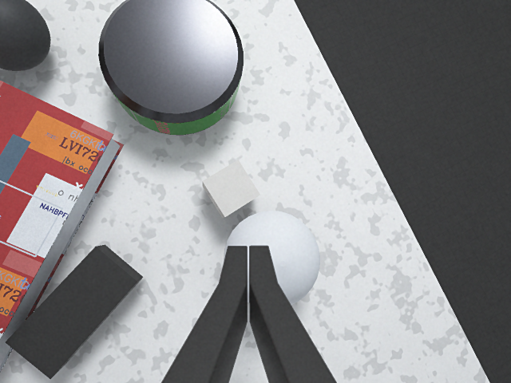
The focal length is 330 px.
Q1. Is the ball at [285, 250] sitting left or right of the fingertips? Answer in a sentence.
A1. The ball at [285, 250] lies to the gripper's right.

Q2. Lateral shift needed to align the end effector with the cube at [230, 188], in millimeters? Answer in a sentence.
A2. The lateral move that lines the hand up with the cube at [230, 188] is 11 mm to the left.

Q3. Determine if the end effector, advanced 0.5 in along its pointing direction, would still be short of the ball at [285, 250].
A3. Yes.

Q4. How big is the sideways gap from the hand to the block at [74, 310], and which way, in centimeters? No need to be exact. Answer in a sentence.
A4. With respect to the gripper tips, the lateral displacement of the block at [74, 310] is 10 cm to the left.

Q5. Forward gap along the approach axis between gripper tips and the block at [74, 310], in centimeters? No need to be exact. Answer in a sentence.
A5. Along the tool axis, the block at [74, 310] sits beyond the tool tip by 3 cm.

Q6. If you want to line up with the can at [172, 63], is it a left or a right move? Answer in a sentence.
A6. To center on the can at [172, 63], the arm must translate left.

